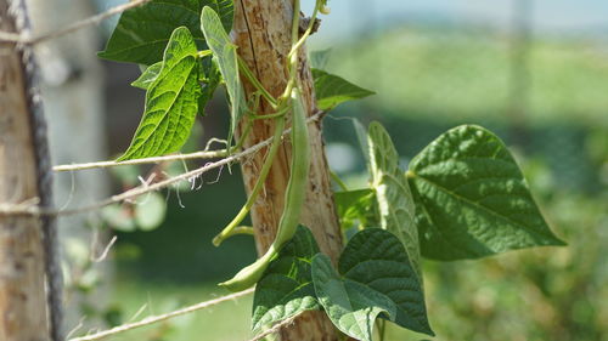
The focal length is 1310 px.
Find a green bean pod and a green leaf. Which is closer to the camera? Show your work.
Green bean pod: at (291, 199), depth ≈ 75.2 cm
Green leaf: at (473, 198), depth ≈ 89.2 cm
Compare the depths: 75.2 < 89.2
Closer to the camera: green bean pod
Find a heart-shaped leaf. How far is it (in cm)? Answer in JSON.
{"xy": [393, 192], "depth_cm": 85.1}
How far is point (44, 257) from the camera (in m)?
0.640
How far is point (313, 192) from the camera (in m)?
0.807
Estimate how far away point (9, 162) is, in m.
0.623
